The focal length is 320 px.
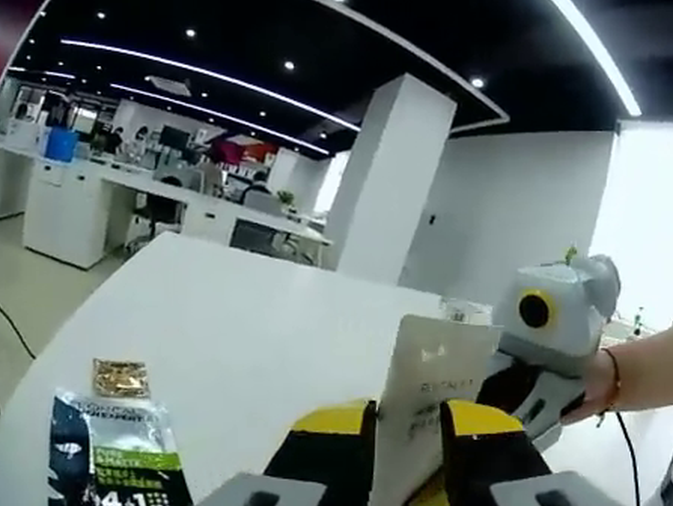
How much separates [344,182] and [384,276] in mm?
1037

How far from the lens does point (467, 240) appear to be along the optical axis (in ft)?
9.953

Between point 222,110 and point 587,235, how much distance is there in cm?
568.4

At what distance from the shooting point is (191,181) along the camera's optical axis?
3375 millimetres

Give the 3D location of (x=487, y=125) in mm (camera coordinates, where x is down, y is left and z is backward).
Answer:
(-1446, -1624, -3050)

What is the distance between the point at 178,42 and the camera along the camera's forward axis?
332.6 cm

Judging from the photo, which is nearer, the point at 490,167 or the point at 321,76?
the point at 490,167

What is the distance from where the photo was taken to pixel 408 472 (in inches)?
4.48

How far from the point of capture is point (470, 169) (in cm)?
325.2

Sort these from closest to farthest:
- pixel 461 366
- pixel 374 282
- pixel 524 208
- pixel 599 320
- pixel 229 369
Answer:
pixel 461 366 → pixel 599 320 → pixel 229 369 → pixel 374 282 → pixel 524 208

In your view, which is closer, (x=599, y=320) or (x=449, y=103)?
(x=599, y=320)

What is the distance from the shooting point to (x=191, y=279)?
625 millimetres

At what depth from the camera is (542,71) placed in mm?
1873

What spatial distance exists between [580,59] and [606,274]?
2535 mm

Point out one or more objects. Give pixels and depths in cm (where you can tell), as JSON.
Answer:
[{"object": "white table", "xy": [253, 326], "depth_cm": 51.4}, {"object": "flat white sachet", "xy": [428, 393], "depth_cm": 11.0}, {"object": "dark green-and-white pouch", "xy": [116, 472]}, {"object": "white pillar", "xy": [387, 176], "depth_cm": 278.3}]

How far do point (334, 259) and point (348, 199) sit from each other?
1.918 feet

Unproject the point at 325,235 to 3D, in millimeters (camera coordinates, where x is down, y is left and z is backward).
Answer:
(-172, 108, -3200)

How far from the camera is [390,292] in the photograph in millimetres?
1130
